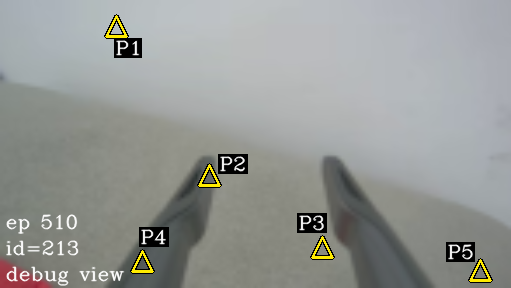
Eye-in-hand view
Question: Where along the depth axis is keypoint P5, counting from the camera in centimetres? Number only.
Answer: 30.9

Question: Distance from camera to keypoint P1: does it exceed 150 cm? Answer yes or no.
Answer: No.

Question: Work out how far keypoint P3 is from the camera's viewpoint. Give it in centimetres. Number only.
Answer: 30.5

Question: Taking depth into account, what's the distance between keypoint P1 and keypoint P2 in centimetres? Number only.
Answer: 68.3

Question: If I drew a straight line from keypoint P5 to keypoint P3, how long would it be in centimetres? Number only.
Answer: 20.4

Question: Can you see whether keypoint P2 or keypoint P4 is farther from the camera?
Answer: keypoint P2

